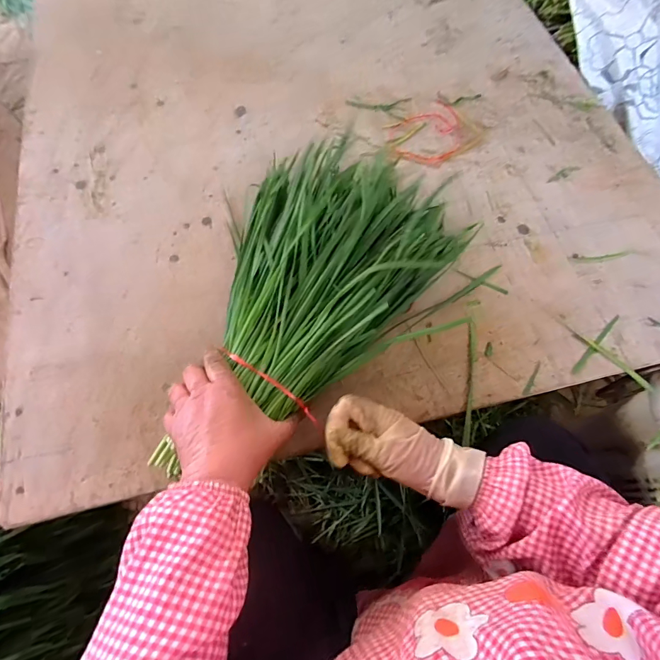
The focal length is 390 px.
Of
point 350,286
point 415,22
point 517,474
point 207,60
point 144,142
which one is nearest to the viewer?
point 517,474

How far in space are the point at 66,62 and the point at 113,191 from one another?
0.260m

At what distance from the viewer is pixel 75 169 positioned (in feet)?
1.783

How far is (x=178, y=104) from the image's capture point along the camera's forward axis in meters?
0.608

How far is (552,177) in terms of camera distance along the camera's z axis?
58.7 centimetres

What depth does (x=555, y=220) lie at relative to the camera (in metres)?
0.555

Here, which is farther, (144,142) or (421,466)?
(144,142)

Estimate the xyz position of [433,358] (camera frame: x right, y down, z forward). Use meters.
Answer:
(0.123, 0.033, 0.468)

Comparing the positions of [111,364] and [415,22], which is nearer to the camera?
[111,364]

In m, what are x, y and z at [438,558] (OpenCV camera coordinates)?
(0.140, 0.296, 0.508)

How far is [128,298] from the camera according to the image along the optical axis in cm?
47.0

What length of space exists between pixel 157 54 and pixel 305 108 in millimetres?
265

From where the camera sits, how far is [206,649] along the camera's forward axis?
233mm

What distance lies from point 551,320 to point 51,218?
0.653 meters

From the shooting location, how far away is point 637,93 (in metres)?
0.671

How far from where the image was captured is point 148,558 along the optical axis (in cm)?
25.2

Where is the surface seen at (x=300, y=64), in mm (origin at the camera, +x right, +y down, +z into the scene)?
(-50, -450, 667)

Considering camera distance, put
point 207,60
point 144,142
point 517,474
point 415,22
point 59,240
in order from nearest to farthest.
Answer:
point 517,474 → point 59,240 → point 144,142 → point 207,60 → point 415,22

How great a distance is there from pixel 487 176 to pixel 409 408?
0.381 m

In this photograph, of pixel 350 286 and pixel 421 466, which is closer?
pixel 421 466

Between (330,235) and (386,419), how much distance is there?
0.204 meters

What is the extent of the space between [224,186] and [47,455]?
386 mm

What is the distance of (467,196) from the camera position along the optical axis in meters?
0.574
